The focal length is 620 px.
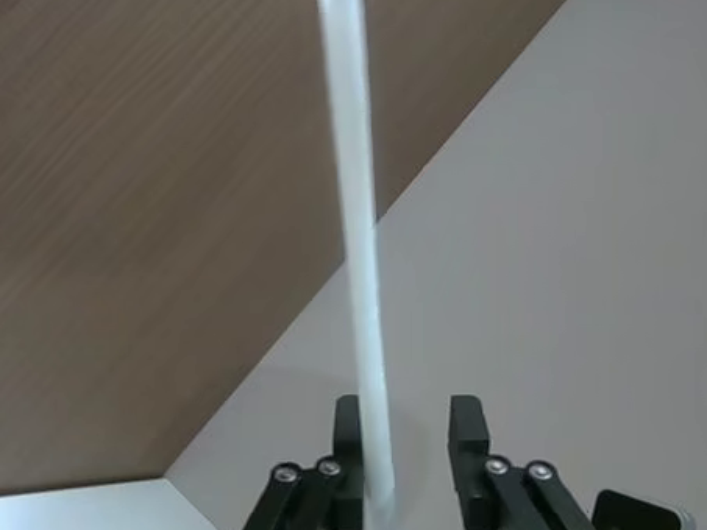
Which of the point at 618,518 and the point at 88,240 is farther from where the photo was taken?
the point at 88,240

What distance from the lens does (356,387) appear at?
0.73m

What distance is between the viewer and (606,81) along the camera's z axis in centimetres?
71.2

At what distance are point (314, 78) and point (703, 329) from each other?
17.75 inches

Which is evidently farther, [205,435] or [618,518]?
[205,435]

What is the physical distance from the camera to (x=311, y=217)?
2.089 ft

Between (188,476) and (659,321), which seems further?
(188,476)

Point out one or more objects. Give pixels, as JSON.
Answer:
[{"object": "straw", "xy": [359, 226]}]

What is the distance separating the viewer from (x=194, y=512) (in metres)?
0.76

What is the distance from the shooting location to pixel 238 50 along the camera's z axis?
0.40 meters

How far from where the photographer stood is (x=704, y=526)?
550mm

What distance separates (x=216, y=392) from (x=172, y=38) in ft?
1.59

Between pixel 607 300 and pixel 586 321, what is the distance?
33 millimetres

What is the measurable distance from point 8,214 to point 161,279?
16.4 centimetres

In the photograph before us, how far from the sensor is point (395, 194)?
761 mm

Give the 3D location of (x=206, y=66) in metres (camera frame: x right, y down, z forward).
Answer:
(-0.091, -0.123, 0.391)

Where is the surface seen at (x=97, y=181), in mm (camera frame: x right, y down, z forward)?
(-155, -50, 381)

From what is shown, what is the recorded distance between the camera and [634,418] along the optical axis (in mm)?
599
